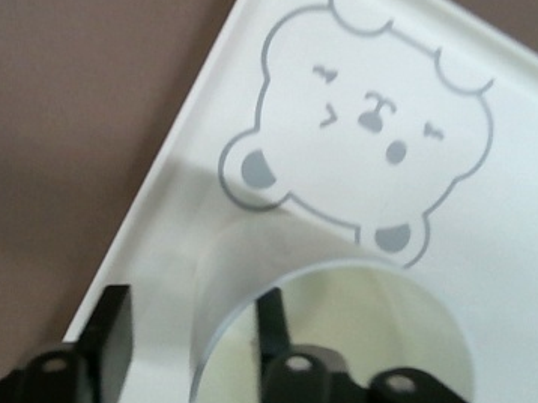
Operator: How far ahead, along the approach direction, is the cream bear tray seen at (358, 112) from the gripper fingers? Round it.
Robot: 0.07 meters
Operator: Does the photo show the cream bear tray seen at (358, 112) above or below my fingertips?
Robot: above
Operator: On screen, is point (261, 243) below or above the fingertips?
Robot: above
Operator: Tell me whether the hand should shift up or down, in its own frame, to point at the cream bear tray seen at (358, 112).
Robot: up
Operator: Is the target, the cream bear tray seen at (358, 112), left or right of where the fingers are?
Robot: right
